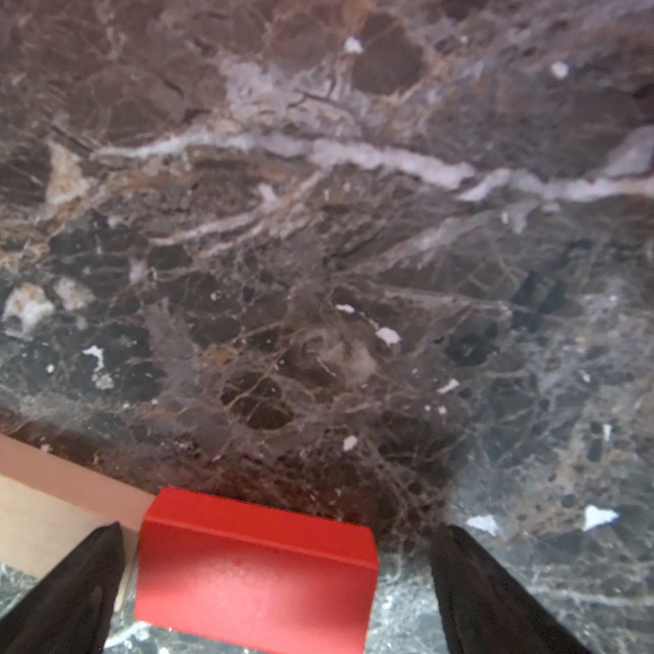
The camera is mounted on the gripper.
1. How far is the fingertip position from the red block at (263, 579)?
Something like 8 mm.
